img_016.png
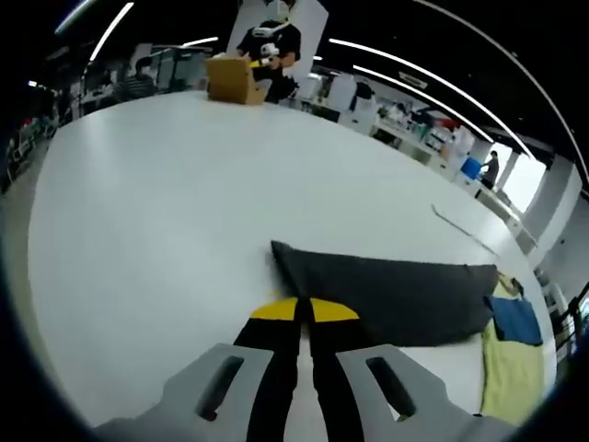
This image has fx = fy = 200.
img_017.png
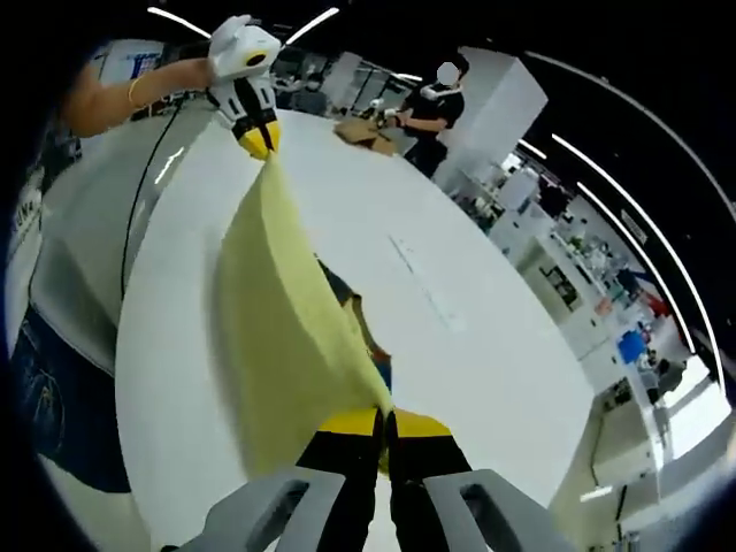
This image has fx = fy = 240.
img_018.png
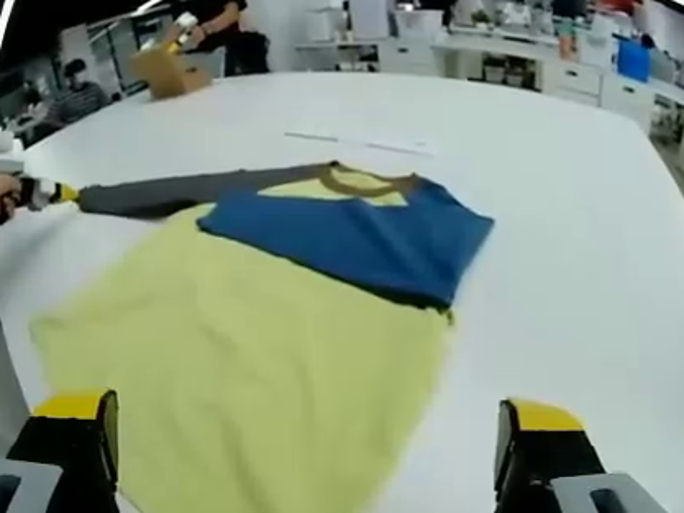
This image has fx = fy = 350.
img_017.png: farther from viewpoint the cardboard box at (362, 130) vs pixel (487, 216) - Pixel (487, 216)
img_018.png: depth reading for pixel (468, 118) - 60 centimetres
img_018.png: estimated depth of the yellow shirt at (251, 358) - 24 centimetres
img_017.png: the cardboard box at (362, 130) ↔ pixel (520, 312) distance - 121 centimetres
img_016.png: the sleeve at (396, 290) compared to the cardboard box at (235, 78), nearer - The sleeve
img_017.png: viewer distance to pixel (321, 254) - 45 centimetres
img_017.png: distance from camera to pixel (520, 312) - 65 centimetres
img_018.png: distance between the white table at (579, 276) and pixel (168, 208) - 50 centimetres
